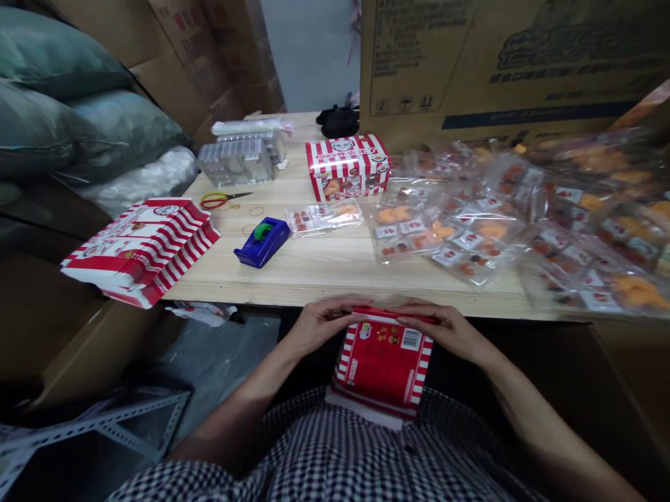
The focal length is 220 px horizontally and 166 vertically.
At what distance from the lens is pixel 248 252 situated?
1.558ft

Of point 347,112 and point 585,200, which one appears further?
point 347,112

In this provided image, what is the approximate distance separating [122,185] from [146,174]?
0.10m

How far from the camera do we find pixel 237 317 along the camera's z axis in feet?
3.46

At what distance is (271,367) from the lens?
0.30 m

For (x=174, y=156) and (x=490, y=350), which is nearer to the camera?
(x=490, y=350)

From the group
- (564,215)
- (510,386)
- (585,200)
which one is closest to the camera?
(510,386)

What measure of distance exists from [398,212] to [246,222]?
1.356ft

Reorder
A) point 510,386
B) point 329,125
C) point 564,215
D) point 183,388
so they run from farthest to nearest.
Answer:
point 183,388, point 329,125, point 564,215, point 510,386

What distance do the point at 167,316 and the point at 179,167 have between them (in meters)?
0.88

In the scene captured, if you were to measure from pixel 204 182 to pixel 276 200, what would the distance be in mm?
284

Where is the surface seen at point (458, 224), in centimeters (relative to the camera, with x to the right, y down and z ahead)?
(28.2, -8.1, 51.3)

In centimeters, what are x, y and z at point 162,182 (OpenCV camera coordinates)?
(-65.9, -34.7, 81.2)

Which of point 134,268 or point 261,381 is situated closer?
point 261,381

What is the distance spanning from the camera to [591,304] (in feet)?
1.32

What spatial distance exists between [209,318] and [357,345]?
25.44 inches

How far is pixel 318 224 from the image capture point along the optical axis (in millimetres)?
571

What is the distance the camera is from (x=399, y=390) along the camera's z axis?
0.34m

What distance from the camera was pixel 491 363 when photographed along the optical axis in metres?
0.28

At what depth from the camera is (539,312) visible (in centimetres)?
41.6

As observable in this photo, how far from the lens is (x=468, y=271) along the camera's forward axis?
0.46m

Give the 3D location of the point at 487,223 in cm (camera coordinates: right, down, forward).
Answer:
(33.6, -8.1, 49.7)

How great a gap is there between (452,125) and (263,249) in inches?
26.96
